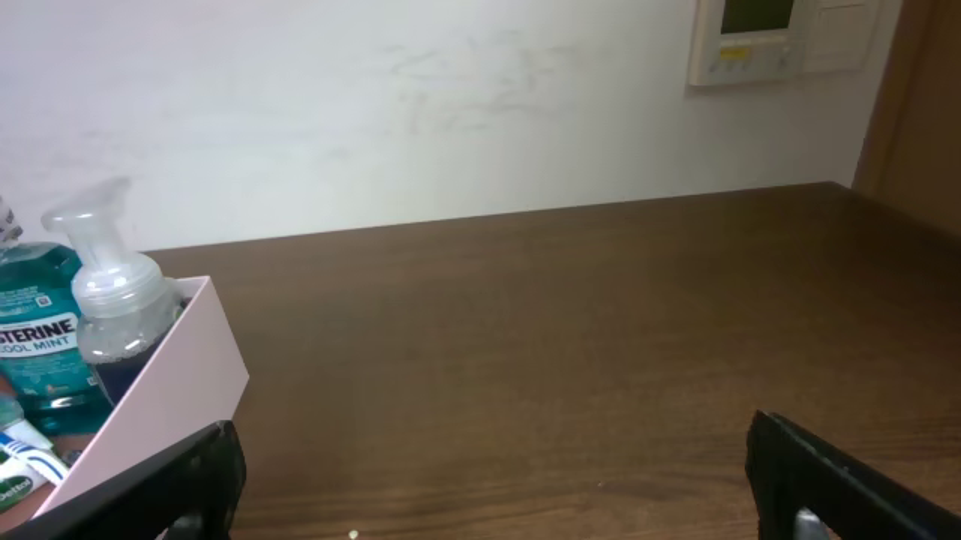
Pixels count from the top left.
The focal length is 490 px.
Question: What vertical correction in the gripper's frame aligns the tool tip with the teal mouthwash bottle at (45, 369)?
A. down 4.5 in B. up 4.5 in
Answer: A.

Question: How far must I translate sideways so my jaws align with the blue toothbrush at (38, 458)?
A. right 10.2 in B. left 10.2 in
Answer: B.

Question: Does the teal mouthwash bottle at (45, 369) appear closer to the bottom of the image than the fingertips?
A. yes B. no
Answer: B.

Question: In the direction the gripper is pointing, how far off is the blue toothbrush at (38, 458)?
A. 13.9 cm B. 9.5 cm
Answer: A.

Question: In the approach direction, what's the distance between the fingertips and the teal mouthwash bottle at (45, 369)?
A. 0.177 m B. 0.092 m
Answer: A.

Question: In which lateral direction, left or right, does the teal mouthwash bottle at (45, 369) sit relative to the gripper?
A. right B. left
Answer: B.

